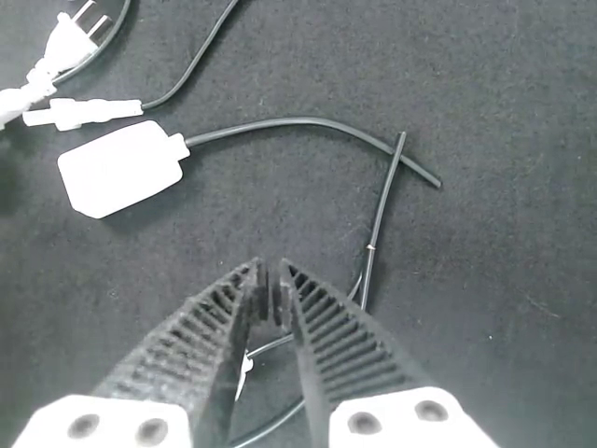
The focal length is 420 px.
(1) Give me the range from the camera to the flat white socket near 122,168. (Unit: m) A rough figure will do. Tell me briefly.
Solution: 0.19 m.
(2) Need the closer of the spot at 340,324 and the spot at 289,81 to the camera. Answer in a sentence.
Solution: Pretty sure it's the spot at 340,324.
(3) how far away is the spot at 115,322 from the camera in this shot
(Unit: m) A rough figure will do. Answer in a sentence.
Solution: Its depth is about 0.20 m.
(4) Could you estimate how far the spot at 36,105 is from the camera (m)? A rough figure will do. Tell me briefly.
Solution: Looks like 0.22 m.
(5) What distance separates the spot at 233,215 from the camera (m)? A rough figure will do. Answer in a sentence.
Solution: I'd say 0.20 m.
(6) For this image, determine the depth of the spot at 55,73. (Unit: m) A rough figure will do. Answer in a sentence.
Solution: I'd estimate 0.22 m.
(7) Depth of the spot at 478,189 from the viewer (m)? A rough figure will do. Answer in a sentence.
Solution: The spot at 478,189 sits about 0.19 m away.
